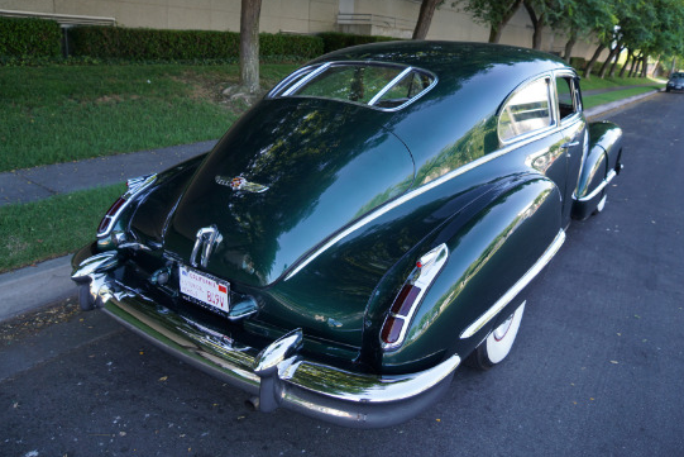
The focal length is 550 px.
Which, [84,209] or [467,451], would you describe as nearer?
[467,451]

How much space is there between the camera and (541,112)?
378cm

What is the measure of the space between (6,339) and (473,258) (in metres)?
2.75

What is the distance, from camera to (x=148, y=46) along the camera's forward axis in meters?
13.9

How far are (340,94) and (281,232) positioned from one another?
47.1 inches

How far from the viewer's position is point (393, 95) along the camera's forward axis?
3.17 meters

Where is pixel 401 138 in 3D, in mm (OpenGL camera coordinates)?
(300, 452, -2770)

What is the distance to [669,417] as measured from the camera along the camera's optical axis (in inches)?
113

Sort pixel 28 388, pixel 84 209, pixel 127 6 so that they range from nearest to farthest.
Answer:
1. pixel 28 388
2. pixel 84 209
3. pixel 127 6

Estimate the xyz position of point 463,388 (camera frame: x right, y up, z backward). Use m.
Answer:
(0.68, -0.89, -3.06)

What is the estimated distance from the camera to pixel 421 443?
8.61 ft

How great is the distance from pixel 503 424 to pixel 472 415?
162 mm

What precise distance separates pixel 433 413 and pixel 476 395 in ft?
0.99

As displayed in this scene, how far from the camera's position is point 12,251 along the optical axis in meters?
4.03

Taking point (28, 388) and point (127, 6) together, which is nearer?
point (28, 388)

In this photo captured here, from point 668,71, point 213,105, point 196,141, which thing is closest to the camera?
point 196,141

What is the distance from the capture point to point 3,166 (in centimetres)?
590

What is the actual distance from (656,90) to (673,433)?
35.5m

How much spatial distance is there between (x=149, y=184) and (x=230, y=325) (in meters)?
1.31

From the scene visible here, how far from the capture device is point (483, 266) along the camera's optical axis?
2495 millimetres

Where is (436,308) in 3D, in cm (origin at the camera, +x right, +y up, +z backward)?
(40, -33, -228)

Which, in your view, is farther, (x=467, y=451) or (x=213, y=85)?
(x=213, y=85)

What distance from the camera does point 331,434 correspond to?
267 cm
